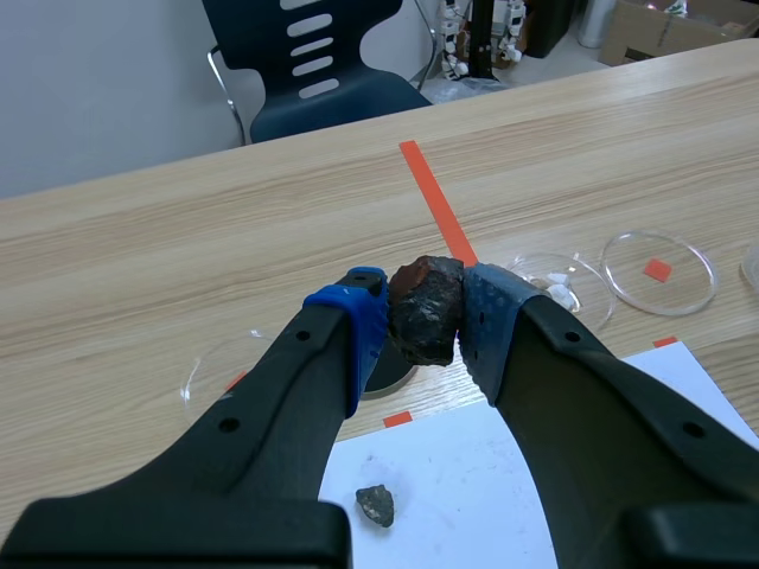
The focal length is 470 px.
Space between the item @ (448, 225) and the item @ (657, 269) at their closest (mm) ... 142mm
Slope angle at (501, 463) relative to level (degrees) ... 1 deg
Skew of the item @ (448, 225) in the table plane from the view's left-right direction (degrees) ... 75 deg
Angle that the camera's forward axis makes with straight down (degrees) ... 39 deg
